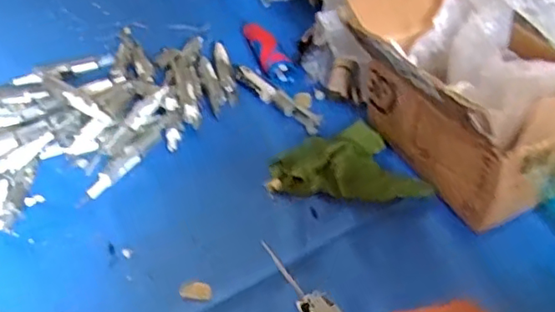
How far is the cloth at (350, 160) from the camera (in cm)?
59.6
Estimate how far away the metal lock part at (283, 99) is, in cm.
68.5
